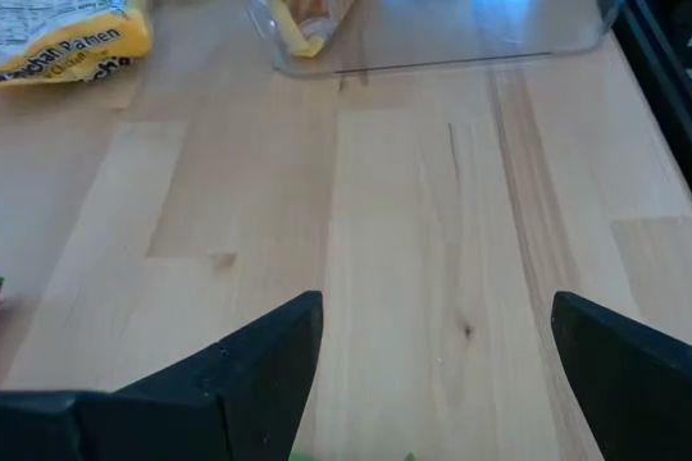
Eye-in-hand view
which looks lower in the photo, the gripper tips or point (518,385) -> Point (518,385)
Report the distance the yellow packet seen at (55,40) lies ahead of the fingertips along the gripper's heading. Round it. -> 18 centimeters
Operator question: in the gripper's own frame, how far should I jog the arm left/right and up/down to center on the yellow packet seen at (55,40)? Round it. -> Left 22 centimeters; up 8 centimeters
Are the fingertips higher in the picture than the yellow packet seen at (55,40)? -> No
